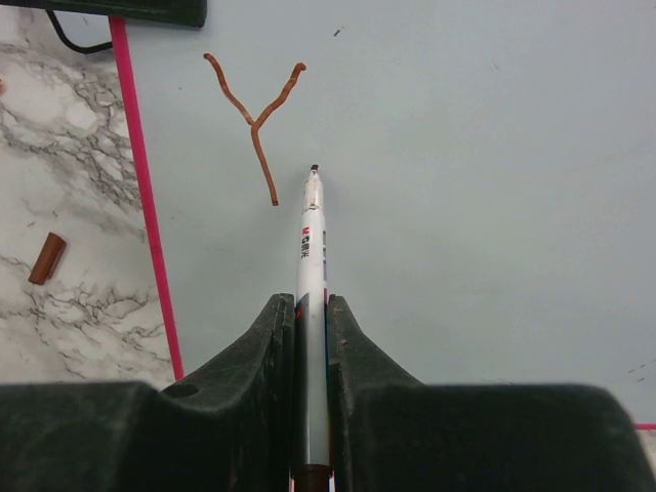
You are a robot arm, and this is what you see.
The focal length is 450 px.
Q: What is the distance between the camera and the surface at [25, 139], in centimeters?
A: 39.2 cm
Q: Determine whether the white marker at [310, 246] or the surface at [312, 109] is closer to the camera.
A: The white marker at [310, 246]
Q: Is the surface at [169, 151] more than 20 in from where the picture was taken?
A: Nope
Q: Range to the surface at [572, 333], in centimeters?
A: 27.1 cm
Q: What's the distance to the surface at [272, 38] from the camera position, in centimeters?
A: 17.8 cm
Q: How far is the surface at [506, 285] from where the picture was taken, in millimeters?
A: 249 mm
